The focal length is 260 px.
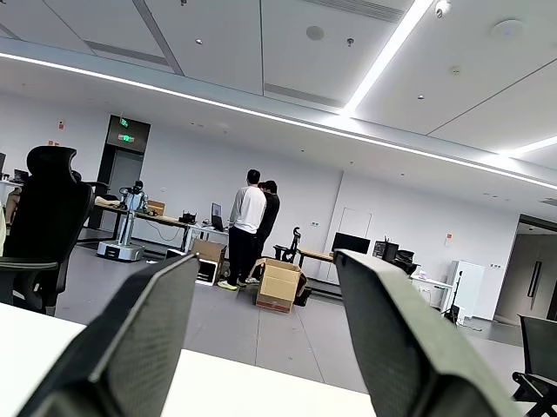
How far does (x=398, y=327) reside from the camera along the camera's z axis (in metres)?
0.061

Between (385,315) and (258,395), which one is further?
(258,395)

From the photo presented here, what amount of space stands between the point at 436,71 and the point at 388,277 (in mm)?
3090

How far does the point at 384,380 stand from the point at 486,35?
9.386 feet

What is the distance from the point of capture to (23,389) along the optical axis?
312 millimetres

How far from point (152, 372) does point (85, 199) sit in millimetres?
1224

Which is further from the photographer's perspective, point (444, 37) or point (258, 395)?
point (444, 37)

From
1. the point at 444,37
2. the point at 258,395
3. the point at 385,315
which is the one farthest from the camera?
the point at 444,37

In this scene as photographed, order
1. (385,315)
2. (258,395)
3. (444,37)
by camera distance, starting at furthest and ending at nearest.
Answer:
(444,37) > (258,395) > (385,315)

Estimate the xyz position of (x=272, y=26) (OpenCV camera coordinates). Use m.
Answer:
(-0.037, -1.761, 2.318)

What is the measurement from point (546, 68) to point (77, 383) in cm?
328.4

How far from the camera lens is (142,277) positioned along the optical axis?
71 mm

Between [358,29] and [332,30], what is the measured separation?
0.207 m

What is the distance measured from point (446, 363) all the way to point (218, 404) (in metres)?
0.399

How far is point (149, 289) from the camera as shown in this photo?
6.6 cm

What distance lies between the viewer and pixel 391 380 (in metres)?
0.063

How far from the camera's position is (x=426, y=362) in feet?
0.170

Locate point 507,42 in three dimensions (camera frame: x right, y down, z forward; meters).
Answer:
(1.752, -1.406, 1.959)

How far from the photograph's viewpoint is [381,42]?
2.246 meters

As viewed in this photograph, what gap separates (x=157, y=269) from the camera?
0.074 metres

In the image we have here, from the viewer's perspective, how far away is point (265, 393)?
40.0 centimetres

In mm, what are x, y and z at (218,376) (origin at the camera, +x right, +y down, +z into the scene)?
(-93, 236, 417)

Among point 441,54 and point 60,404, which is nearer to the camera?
point 60,404
